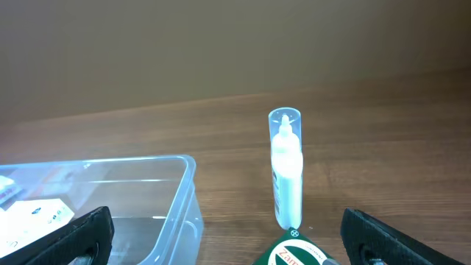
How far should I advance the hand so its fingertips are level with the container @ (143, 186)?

17.0cm.

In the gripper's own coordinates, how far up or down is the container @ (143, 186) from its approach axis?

Down: 11.5cm.

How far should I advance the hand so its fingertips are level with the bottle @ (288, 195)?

11.5cm.

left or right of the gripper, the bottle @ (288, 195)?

Right.

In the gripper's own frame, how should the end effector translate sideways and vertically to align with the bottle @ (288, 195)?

Right: 5.4cm, down: 8.2cm.

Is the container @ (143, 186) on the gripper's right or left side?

Left.

